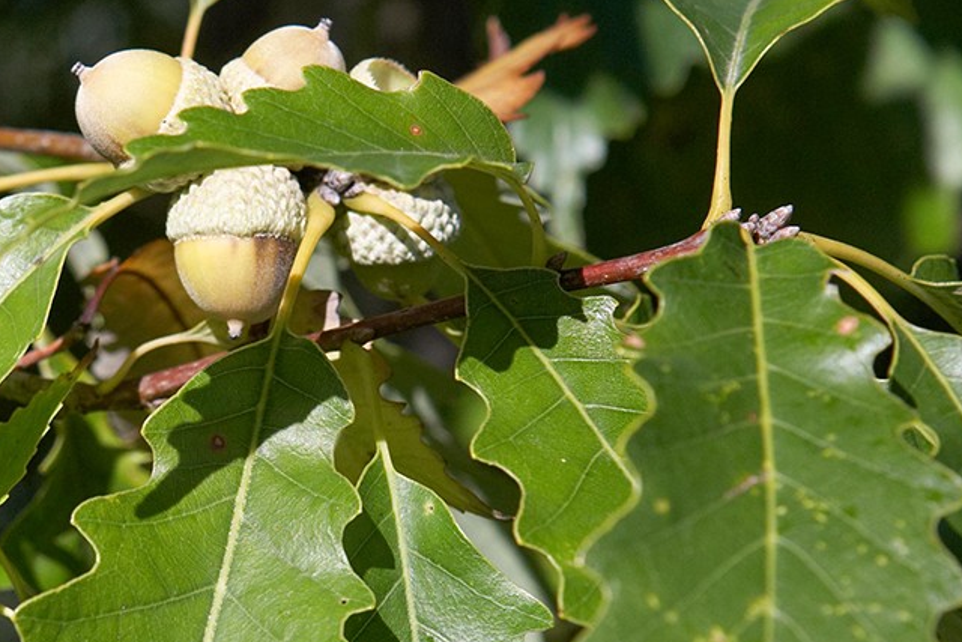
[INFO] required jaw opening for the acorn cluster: 4.7 centimetres
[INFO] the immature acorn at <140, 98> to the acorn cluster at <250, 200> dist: 2.4 centimetres
